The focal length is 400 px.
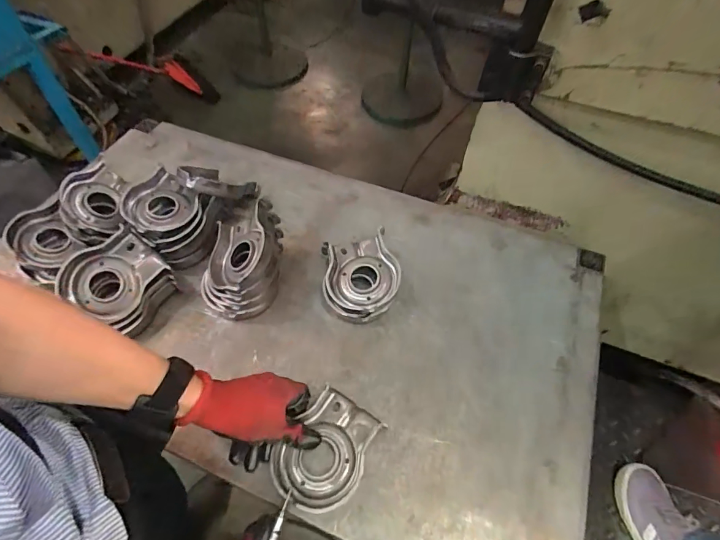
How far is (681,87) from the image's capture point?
45.6cm

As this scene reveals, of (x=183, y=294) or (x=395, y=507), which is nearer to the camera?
(x=395, y=507)

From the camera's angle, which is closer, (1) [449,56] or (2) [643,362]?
(1) [449,56]

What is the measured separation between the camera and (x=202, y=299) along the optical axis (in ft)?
1.894

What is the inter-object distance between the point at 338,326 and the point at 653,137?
0.506 meters

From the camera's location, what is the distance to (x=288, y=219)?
0.674 meters

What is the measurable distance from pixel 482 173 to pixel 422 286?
24.7cm

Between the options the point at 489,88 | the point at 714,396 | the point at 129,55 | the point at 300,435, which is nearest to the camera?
the point at 300,435

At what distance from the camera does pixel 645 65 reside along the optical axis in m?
0.448

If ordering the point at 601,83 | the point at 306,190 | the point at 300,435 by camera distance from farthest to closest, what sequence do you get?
1. the point at 306,190
2. the point at 601,83
3. the point at 300,435

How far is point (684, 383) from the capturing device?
944mm

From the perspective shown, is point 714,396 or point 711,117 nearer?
point 711,117

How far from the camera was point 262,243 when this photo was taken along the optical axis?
538mm

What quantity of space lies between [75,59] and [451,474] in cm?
226.8

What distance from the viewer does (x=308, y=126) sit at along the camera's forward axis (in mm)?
2436

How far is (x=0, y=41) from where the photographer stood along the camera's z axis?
40.81 inches

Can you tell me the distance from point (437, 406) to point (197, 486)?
0.801 metres

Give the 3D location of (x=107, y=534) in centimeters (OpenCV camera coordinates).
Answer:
(-18.8, 19.6, 29.7)

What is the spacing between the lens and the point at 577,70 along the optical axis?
0.485m

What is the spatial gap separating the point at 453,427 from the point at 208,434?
29.1 cm

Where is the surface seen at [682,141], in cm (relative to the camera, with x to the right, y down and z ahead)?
(43.7, -17.4, 54.1)

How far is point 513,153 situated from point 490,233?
0.440 ft

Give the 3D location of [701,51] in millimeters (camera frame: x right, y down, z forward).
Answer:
(358, -228, 418)
